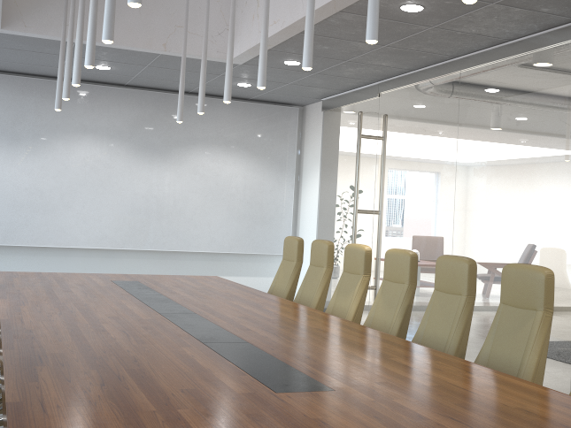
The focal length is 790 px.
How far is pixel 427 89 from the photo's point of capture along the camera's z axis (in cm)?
934

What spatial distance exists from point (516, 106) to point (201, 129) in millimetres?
6114

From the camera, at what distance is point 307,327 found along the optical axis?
5187mm

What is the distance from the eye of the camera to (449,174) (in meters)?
8.78

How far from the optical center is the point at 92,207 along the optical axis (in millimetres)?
12015

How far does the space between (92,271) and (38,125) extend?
2353 millimetres

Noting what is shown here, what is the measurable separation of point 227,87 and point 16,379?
171 inches

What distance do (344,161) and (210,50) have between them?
9.64ft

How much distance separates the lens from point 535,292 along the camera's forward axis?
4531 mm

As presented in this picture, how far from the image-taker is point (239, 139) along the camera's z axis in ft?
41.9

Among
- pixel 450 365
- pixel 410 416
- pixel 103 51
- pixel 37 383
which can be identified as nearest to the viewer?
pixel 410 416

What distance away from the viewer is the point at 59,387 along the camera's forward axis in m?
3.18

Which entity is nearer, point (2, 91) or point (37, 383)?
point (37, 383)

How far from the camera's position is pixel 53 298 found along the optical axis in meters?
6.13

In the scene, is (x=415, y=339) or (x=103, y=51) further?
(x=103, y=51)

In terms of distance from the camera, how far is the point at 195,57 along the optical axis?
9560 millimetres

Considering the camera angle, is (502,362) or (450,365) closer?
(450,365)

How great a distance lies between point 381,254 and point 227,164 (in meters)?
3.57

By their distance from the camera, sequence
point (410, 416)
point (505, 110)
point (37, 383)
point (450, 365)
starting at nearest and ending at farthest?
1. point (410, 416)
2. point (37, 383)
3. point (450, 365)
4. point (505, 110)

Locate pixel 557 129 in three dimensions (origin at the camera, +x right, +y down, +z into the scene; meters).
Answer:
(2.50, -0.77, 7.06)

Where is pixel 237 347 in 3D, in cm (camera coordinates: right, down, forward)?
(-25, 72, 428)

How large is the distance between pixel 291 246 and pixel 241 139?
478 centimetres

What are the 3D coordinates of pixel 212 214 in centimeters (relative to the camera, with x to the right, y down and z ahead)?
(-117, 0, 1264)
